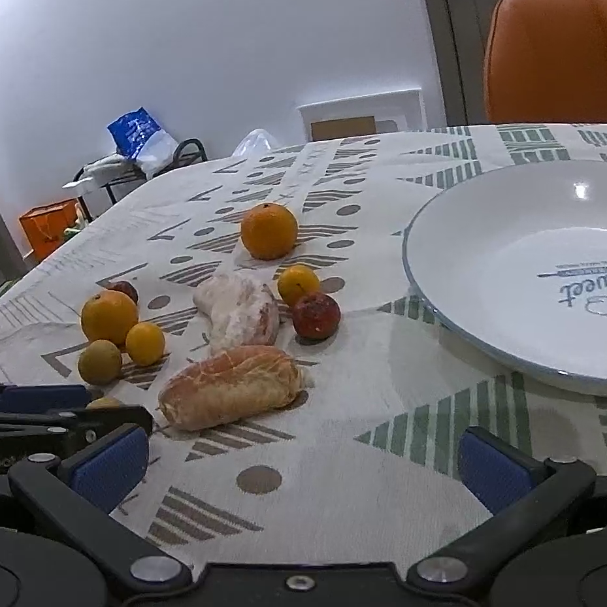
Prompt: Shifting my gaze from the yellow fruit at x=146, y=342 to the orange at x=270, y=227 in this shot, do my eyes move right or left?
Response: Right.

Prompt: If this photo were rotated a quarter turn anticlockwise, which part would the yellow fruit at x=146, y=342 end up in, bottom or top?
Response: Bottom.

